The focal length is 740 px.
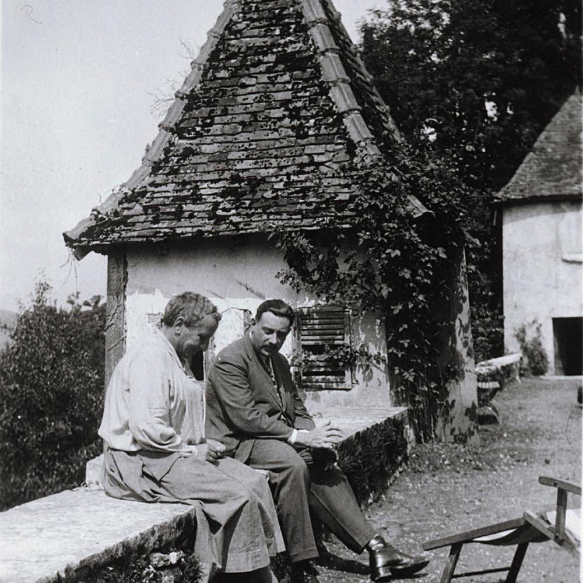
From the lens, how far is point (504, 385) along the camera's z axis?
59.5ft

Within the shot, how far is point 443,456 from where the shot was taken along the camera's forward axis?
28.6 feet

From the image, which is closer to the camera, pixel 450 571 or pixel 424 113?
pixel 450 571

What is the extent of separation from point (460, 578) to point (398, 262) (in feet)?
14.9

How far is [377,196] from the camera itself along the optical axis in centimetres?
869

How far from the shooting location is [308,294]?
30.5ft

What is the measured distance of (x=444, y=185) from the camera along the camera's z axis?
934 centimetres

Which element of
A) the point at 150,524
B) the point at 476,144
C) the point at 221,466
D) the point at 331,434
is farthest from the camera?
the point at 476,144

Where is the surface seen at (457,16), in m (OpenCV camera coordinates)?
(3.23, -5.36, 14.32)

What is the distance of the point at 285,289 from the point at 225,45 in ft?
13.4

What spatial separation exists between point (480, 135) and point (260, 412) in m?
6.85

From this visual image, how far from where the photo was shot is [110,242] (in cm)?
981

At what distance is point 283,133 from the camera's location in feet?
33.0

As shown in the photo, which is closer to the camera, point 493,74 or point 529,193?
point 493,74

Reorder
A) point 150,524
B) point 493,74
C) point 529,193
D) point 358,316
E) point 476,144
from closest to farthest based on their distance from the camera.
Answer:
point 150,524
point 358,316
point 476,144
point 493,74
point 529,193

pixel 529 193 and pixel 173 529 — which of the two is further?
pixel 529 193

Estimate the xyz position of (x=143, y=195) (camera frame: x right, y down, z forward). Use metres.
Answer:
(-2.05, -1.33, 10.21)

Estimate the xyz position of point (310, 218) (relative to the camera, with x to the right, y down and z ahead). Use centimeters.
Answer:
(23, -89, 899)

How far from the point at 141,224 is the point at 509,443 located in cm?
577

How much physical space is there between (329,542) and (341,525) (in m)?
0.81

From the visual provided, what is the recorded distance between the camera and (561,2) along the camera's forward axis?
28.2ft

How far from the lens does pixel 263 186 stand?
31.8 ft

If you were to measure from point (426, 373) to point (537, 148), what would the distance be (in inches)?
432
